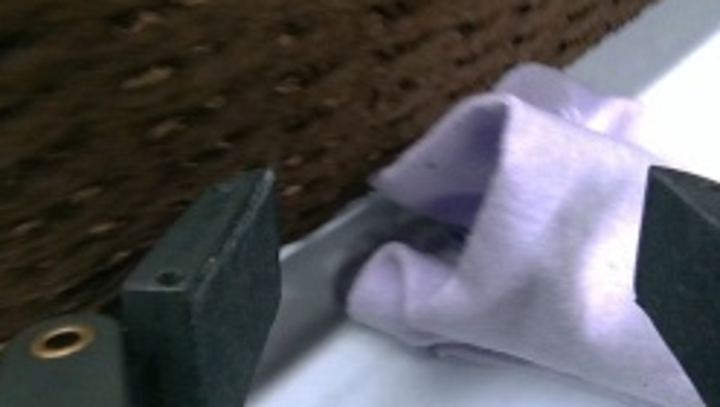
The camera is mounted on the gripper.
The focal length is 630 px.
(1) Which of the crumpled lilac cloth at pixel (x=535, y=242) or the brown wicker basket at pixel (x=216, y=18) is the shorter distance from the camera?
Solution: The brown wicker basket
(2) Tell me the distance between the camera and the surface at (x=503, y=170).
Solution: Approx. 5.8 inches
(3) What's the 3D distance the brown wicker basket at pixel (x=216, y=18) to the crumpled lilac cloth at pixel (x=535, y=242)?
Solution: Approx. 3.4 inches
